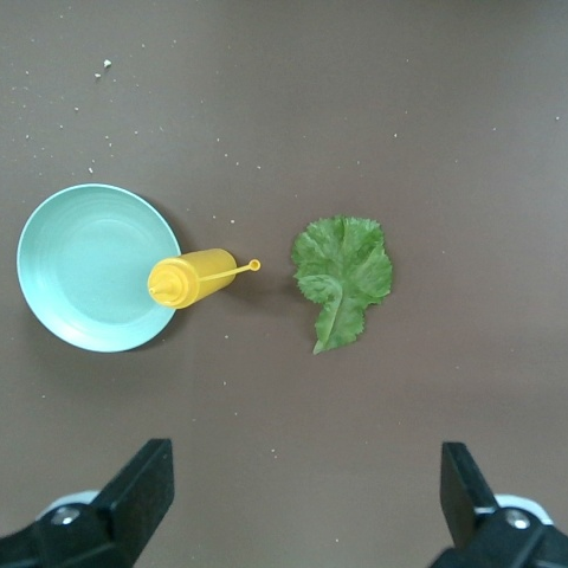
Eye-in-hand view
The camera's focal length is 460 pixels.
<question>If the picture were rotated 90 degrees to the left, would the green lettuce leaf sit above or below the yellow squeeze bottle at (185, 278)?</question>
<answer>Above</answer>
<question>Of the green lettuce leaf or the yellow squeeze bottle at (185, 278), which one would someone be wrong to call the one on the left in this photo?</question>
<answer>The green lettuce leaf</answer>
